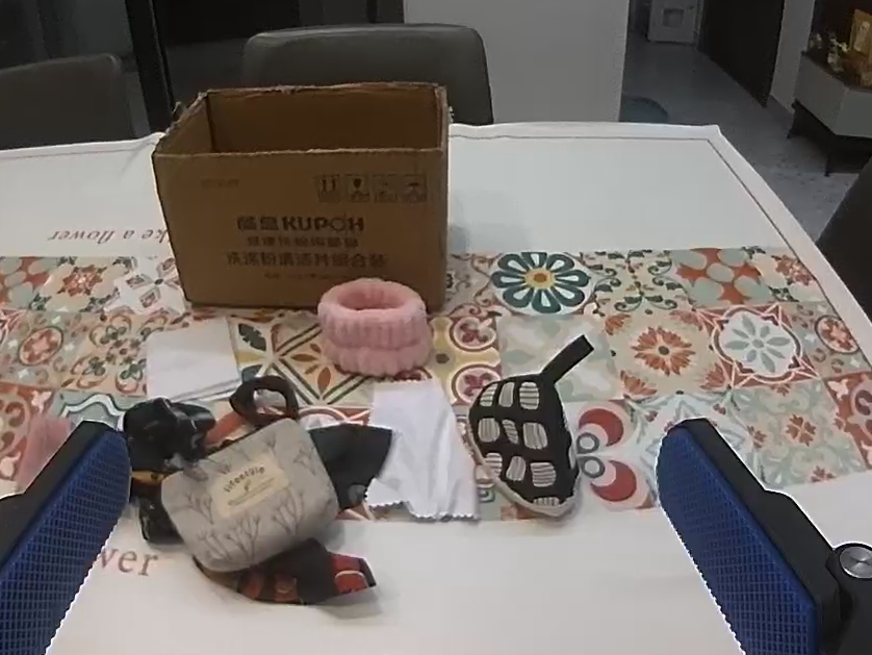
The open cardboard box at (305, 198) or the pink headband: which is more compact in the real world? The pink headband
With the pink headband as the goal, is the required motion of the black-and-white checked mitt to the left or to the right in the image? Left
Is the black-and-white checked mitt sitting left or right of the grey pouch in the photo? Right
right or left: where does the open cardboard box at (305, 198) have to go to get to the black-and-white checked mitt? Right
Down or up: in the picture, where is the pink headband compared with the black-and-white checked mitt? Up
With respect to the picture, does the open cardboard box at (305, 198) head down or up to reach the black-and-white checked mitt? Down
